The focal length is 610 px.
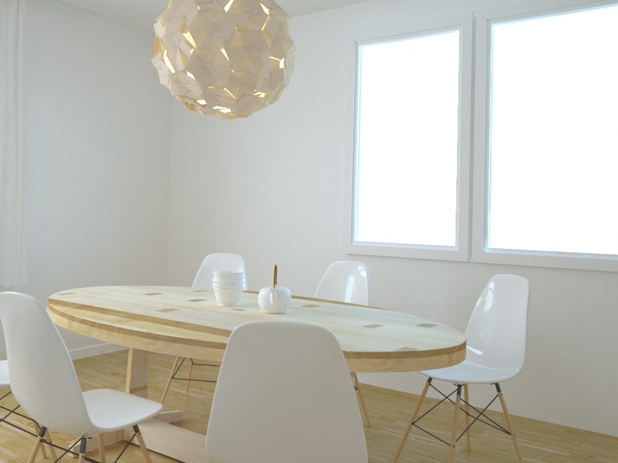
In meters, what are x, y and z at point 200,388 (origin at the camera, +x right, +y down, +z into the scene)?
(-0.72, 1.04, 4.06)

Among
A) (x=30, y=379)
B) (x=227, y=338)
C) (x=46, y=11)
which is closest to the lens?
(x=30, y=379)

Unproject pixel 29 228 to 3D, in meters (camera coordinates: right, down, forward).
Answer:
(-2.03, -0.03, 4.39)

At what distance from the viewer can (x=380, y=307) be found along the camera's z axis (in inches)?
166

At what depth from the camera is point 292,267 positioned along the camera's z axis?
183 inches

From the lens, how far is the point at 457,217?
3.85 meters

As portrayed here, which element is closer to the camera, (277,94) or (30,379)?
(30,379)

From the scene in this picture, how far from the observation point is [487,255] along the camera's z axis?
12.2ft

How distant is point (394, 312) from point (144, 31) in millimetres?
3601

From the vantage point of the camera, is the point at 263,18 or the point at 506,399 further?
the point at 506,399

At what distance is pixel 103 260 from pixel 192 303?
2.30 meters

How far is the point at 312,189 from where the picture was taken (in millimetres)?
4536

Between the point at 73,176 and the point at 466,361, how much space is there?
3.25m

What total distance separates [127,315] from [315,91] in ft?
8.39

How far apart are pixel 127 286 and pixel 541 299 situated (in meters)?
2.40

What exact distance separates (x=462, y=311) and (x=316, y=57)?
2133mm

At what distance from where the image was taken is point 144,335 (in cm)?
221

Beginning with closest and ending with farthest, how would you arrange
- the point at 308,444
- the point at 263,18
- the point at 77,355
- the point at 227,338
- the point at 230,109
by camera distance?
the point at 308,444 < the point at 227,338 < the point at 263,18 < the point at 230,109 < the point at 77,355

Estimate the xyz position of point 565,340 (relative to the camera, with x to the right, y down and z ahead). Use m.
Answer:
(1.47, 0.63, 3.52)

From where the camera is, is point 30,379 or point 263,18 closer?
point 30,379

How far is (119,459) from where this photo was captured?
2884 millimetres

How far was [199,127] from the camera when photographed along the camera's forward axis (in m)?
5.23

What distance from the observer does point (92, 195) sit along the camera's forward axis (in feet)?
15.8
